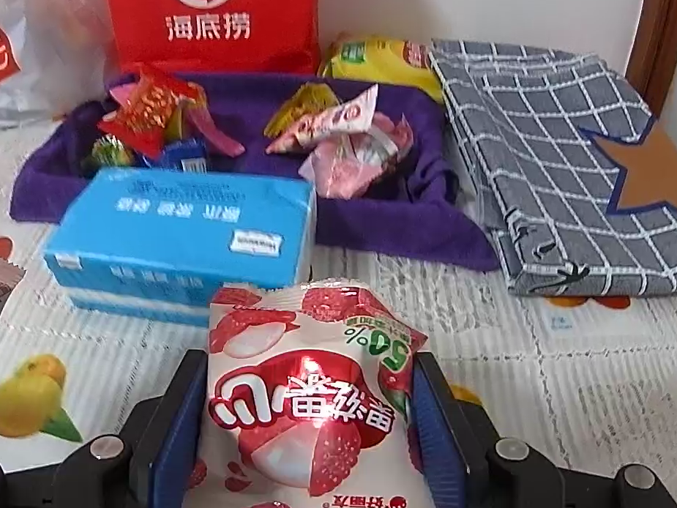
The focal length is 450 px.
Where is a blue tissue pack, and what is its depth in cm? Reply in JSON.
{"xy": [147, 242], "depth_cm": 23.6}
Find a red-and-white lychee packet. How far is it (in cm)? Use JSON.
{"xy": [301, 434], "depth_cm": 9.1}
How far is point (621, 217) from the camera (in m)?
0.32
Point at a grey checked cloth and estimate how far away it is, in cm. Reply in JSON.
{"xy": [525, 110], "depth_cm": 41.5}
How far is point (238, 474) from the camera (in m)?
0.09
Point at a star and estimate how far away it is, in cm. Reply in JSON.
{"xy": [656, 176], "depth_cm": 33.8}
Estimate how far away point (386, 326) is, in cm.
11.3
